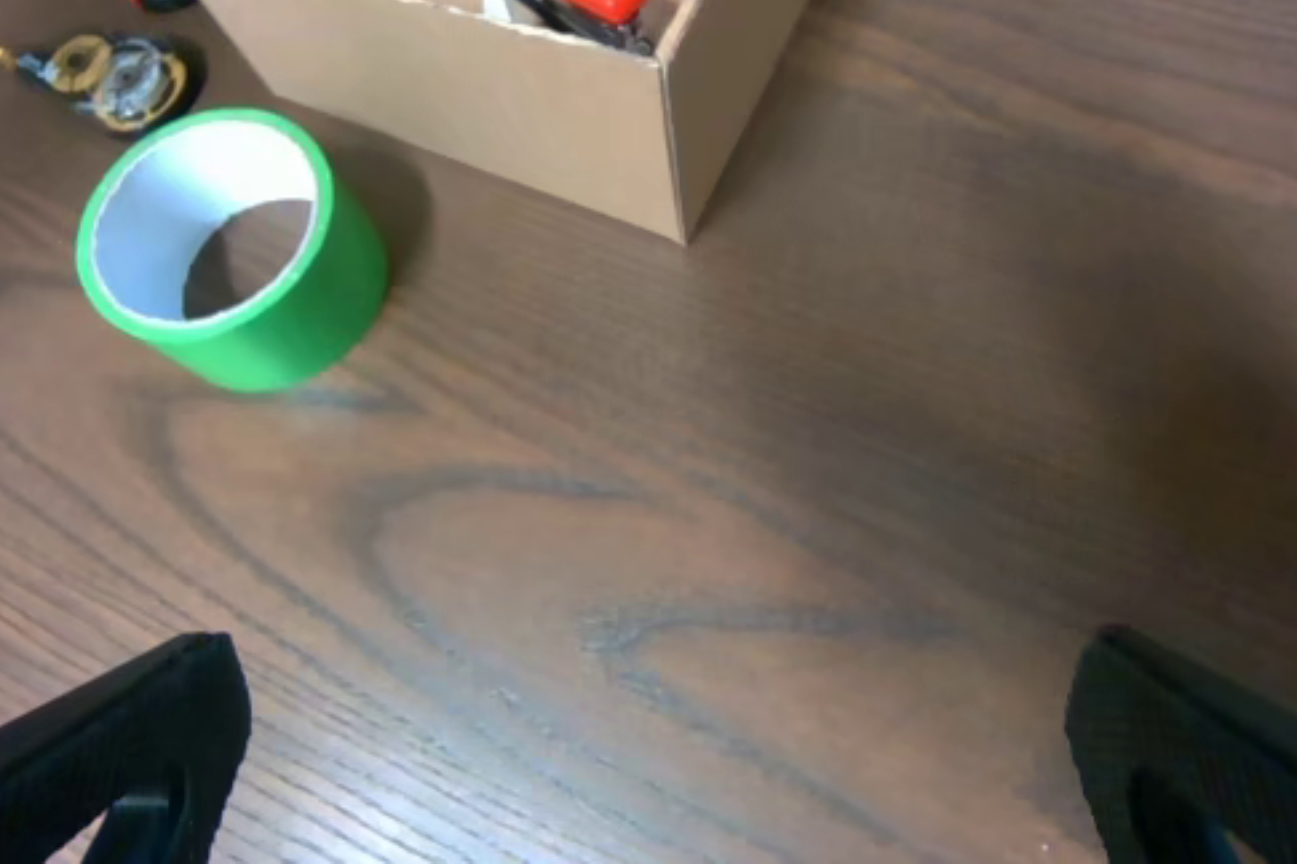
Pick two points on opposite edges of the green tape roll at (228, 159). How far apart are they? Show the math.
Physical span ≈ 9.9 cm
Opposite edges: (130, 150), (338, 358)
Span in pixels = √((338 - 130)² + (358 - 150)²) = 294 px
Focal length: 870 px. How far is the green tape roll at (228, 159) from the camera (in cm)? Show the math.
Distance = focal length × physical span / span in pixels = 870 × 9.9 / 294 = 29.3 cm
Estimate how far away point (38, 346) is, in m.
0.332
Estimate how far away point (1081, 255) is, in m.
0.307
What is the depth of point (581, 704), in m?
0.269
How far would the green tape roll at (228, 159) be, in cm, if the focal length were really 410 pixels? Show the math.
Distance = focal length × physical span / span in pixels = 410 × 9.9 / 294 = 13.8 cm
